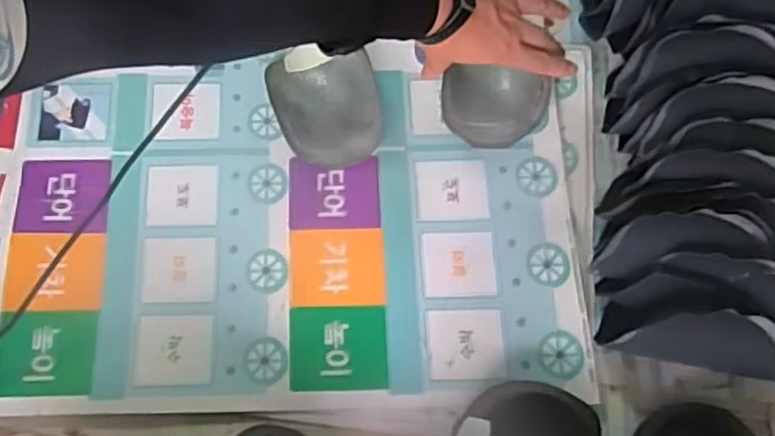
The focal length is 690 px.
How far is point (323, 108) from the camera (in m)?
0.672
